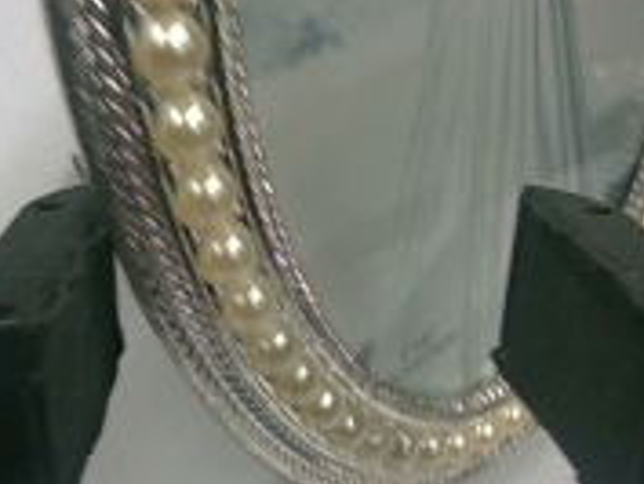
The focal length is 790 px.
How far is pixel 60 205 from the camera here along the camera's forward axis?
9.4cm

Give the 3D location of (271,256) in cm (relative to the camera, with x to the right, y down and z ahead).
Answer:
(-0.6, 0.2, 8.6)

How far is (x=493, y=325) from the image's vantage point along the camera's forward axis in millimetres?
129

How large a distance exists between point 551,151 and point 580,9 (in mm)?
23

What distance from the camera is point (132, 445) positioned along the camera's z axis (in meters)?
0.15

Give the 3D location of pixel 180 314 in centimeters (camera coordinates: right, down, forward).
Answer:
(-1.6, 0.8, 8.5)

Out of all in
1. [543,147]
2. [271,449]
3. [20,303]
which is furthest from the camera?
[543,147]

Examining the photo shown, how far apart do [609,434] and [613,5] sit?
8.3 centimetres

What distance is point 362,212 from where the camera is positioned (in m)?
0.10

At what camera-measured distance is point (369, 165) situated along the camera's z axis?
0.338 ft

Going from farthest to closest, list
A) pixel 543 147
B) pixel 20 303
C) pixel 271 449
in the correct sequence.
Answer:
pixel 543 147 → pixel 271 449 → pixel 20 303

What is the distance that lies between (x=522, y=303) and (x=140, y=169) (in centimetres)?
5.2

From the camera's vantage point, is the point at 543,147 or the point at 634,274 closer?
the point at 634,274

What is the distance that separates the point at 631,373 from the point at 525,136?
0.186ft

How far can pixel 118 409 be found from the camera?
15.5cm

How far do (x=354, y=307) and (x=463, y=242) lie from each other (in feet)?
0.08

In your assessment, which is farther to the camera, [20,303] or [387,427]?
[387,427]

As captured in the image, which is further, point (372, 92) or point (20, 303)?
point (372, 92)

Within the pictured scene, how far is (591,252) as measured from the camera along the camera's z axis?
90 millimetres

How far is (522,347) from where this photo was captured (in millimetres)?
103

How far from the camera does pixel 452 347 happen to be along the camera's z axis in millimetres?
121

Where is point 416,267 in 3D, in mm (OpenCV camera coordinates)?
(13, 4, 112)

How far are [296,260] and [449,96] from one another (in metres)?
0.04
